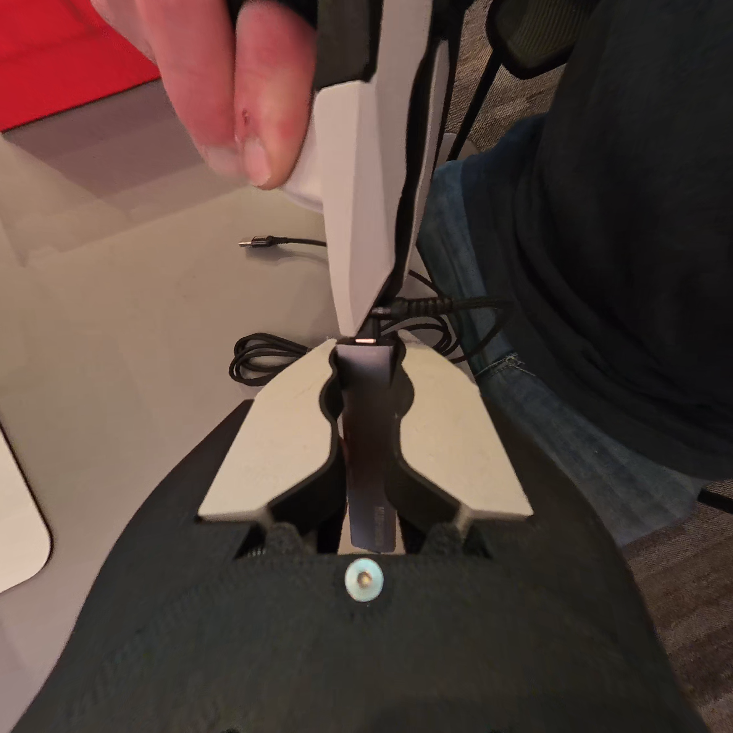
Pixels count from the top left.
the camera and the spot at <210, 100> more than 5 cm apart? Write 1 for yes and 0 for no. 1
